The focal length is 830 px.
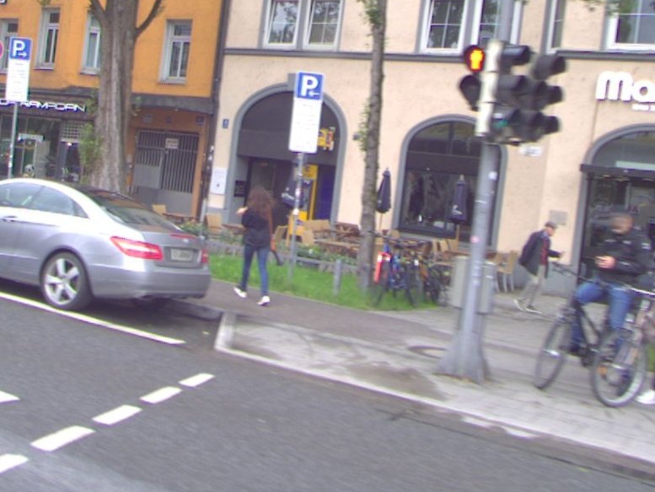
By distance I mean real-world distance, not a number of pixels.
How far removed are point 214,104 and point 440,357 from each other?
16264 mm

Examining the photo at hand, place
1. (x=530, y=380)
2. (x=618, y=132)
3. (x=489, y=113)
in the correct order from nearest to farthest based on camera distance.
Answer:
(x=489, y=113) → (x=530, y=380) → (x=618, y=132)

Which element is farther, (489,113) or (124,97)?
(124,97)

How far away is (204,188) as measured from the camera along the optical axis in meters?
24.2

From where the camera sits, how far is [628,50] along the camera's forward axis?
708 inches

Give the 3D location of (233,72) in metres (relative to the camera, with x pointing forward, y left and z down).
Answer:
(23.74, 2.72, -4.84)

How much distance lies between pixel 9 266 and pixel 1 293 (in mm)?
335

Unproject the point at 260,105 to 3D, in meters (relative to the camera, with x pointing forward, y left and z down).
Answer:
(23.40, 1.92, -3.85)

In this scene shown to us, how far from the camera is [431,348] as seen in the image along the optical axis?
962 cm

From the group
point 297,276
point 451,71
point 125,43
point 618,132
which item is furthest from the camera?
point 451,71

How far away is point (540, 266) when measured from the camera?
15.7 meters

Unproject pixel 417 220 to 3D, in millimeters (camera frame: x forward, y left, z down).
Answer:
(23945, -2539, -719)

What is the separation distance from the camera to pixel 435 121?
2092 cm

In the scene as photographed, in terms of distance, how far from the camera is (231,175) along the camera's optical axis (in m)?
23.8

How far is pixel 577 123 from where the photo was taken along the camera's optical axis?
18.3 meters

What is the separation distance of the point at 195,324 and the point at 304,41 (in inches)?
568

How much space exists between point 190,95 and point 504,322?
1424cm

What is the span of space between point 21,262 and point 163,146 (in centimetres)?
1794

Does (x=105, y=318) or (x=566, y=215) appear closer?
(x=105, y=318)

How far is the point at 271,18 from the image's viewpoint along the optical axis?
23500 mm

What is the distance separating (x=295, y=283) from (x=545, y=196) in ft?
26.2

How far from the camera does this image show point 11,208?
9.69m

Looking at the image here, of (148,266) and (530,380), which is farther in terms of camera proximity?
(148,266)
